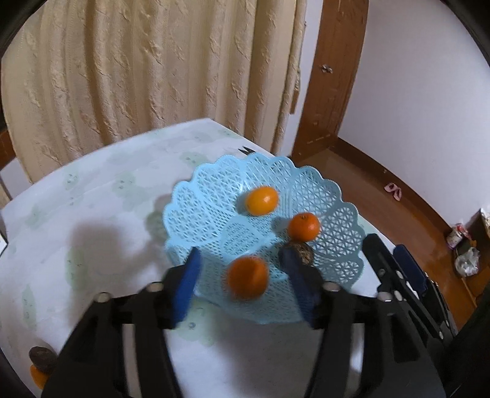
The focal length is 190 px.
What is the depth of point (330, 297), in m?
0.066
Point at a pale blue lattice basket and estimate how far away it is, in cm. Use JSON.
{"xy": [206, 216], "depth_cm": 22.5}
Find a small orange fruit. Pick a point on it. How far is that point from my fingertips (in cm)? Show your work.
Where the fingertips would meet: at (242, 250), depth ≈ 13.1 cm
Small orange fruit: at (247, 278), depth ≈ 13.2 cm
Ahead = object depth - fingertip depth = 13.2 - 13.1 = 0.1 cm
Right of the fingertips ≈ 0.3 cm
Down from the fingertips ≈ 2.2 cm
Straight-line distance = sqrt(ahead^2 + right^2 + down^2) = sqrt(0.1^2 + 0.3^2 + 2.2^2) = 2.2 cm
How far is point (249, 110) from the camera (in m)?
0.807
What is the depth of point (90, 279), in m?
0.153
